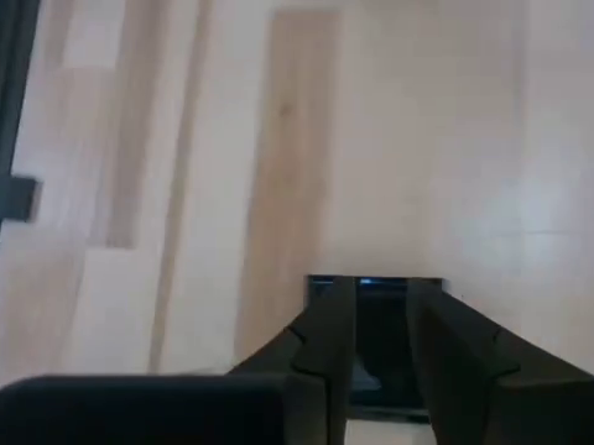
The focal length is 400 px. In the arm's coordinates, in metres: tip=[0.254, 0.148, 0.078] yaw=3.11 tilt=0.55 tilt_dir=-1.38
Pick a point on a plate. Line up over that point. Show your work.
Plate: at (374, 294)
Going straight down, the gripper lands at: (389, 296)
Offset right in the picture ≈ -0.007 m
Offset up in the picture ≈ 0.001 m
Picture right, in the arm's axes = (cos(yaw), sin(yaw)) = (cos(3.11), sin(3.11)) = (-1.000, 0.032)
Picture up, in the arm's axes = (-sin(yaw), cos(yaw)) = (-0.032, -1.000)
Move = offset right · picture right + offset up · picture up = -0.007 · (-1.000, 0.032) + 0.001 · (-0.032, -1.000) = (0.007, -0.001) m
Target = tip + move = (0.254, 0.148) + (0.007, -0.001) = (0.261, 0.147) m
Distance to move = √(0.007² + (-0.001)²) = 0.007 m
Lined up already (within 0.02 m)? 0.007 < 0.02, so yes
